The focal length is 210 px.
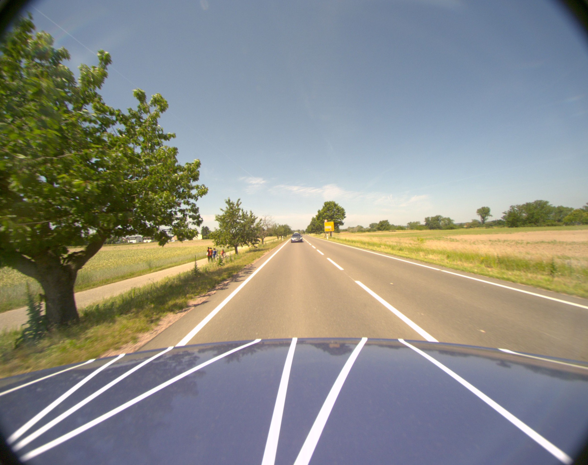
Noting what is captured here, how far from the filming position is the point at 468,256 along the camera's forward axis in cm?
977

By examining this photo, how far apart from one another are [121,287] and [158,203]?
11.0 metres

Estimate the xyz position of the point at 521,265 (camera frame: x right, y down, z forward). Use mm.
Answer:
(8124, 1116, 7395)

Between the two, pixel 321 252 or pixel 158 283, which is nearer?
pixel 158 283

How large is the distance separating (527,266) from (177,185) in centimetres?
1194

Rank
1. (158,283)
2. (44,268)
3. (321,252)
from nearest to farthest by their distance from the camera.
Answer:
1. (44,268)
2. (158,283)
3. (321,252)

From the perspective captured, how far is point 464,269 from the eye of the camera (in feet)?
27.7

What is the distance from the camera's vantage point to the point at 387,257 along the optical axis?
12400 millimetres

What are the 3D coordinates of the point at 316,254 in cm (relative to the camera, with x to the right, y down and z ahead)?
(163, 145, 1556)

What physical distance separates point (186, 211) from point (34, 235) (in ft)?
10.0

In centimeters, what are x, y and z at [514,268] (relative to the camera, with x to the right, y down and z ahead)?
(803, 124, 757)

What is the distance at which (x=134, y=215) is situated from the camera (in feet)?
18.6

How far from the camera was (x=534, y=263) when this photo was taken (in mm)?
7517

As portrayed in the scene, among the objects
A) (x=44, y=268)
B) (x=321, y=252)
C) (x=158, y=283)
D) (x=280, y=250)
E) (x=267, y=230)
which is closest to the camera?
(x=44, y=268)

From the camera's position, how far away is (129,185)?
567cm

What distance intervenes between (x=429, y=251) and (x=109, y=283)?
20.1m

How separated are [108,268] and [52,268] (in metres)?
11.1

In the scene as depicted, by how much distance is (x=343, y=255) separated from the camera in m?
14.1

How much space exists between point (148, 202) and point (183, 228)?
1.36m

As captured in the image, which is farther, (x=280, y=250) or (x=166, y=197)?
(x=280, y=250)

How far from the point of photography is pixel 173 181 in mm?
5748

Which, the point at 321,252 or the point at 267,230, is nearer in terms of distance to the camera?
the point at 321,252

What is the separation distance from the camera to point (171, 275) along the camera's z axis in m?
15.3
